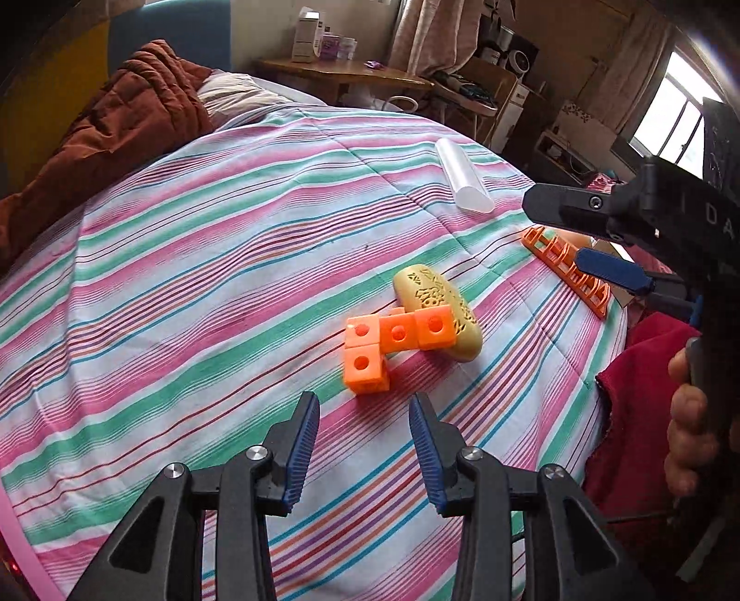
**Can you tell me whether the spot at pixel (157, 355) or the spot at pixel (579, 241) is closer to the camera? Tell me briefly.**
The spot at pixel (157, 355).

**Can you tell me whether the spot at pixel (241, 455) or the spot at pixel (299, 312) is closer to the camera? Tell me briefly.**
The spot at pixel (241, 455).

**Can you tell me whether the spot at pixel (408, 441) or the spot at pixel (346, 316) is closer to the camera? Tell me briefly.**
The spot at pixel (408, 441).

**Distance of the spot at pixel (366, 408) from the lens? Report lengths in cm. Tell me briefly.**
14.9 cm, roughly.

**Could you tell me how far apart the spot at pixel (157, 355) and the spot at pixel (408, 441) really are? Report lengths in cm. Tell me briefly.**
15.6 cm

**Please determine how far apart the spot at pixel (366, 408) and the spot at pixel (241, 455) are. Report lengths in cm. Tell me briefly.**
Roughly 8.6 cm.

